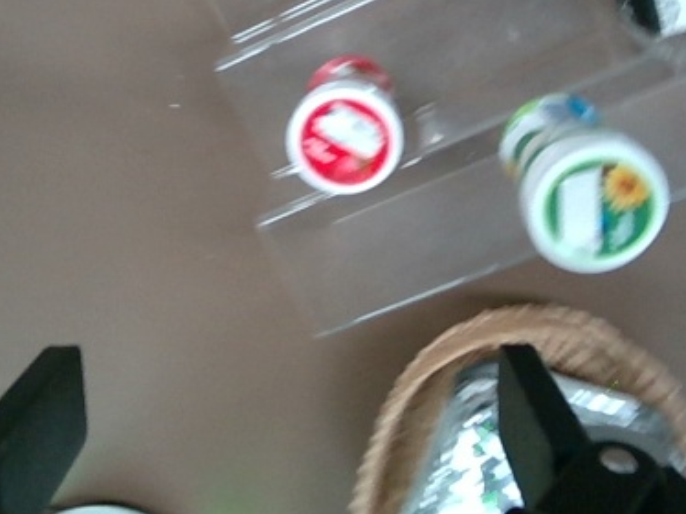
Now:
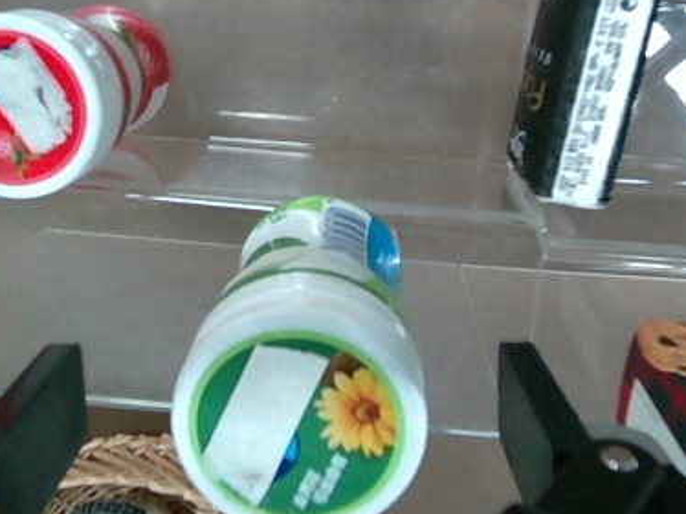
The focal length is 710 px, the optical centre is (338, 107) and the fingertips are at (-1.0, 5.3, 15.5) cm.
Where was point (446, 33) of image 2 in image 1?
out of view
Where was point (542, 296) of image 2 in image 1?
out of view
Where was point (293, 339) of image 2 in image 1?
[575, 170]
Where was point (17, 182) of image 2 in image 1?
[369, 178]
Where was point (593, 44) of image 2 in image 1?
out of view
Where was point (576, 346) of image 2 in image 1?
out of view
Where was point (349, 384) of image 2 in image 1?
[612, 176]
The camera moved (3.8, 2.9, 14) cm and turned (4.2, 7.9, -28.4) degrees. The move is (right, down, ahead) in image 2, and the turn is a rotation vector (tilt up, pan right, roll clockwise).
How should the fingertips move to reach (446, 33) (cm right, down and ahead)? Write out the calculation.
Match in image 1: out of view, so can't triangulate
Depth ~ 36.2 cm
Right of the camera = (x - centre x) * depth / focal length = (446 - 338) * 36.2 / 710 = 5.5 cm
Down from the camera = (y - centre y) * depth / focal length = (33 - 107) * 36.2 / 710 = -3.8 cm
From the fingertips = (right, down, depth) - fingertips = (5.5, -3.8, 36.2) - (-1.0, 5.3, 15.5) = (6.5, -9.1, 20.7) cm
Is that point where the fingertips would close? no
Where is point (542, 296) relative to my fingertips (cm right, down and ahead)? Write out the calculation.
Match in image 1: out of view, so can't triangulate
Depth ~ 23.7 cm
Right of the camera = (x - centre x) * depth / focal length = (542 - 338) * 23.7 / 710 = 6.8 cm
Down from the camera = (y - centre y) * depth / focal length = (296 - 107) * 23.7 / 710 = 6.3 cm
From the fingertips = (right, down, depth) - fingertips = (6.8, 6.3, 23.7) - (-1.0, 5.3, 15.5) = (7.8, 1.0, 8.2) cm
Is that point where the fingertips would close? no
